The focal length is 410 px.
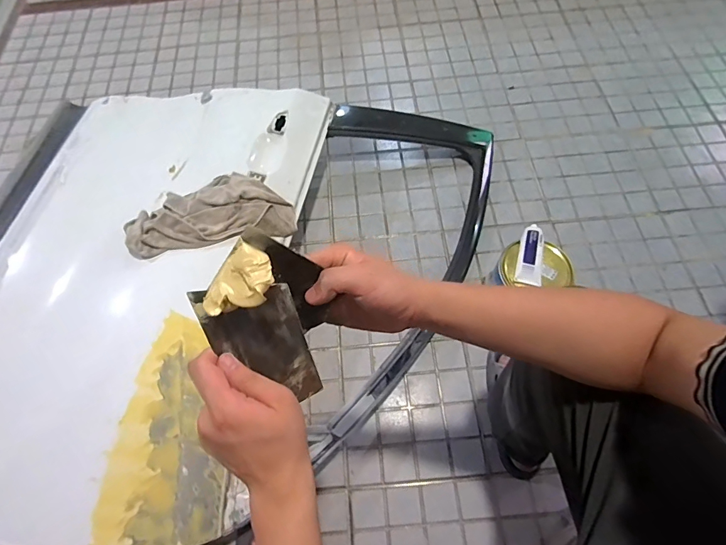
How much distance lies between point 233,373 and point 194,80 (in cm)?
161.5

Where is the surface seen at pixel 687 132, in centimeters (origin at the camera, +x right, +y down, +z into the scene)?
(128.1, -55.2, 161.1)

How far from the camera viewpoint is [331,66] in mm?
1601

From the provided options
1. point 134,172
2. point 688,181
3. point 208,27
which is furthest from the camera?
point 208,27

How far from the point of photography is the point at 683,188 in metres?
1.414

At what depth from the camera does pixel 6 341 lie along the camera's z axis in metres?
0.913

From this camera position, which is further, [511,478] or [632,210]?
[632,210]

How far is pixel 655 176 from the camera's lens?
142.9 cm

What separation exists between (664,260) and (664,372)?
1105 millimetres

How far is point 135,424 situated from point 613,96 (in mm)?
1917

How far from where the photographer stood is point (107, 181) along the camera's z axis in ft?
3.600

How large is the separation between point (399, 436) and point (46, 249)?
38.20 inches

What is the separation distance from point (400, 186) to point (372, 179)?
0.093m

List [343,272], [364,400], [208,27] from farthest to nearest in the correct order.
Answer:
1. [208,27]
2. [364,400]
3. [343,272]

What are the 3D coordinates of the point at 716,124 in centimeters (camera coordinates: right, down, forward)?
(145.0, -60.7, 167.4)

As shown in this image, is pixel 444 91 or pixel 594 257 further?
pixel 444 91

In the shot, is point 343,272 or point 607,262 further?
point 607,262

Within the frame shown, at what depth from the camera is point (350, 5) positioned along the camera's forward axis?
180.9cm

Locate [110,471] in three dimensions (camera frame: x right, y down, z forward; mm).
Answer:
(-465, 366, 752)

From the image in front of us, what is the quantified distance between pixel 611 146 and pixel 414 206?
2.697 feet

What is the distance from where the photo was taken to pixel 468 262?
3.829 feet

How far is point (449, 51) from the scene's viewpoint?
65.86 inches

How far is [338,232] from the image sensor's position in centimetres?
123.0
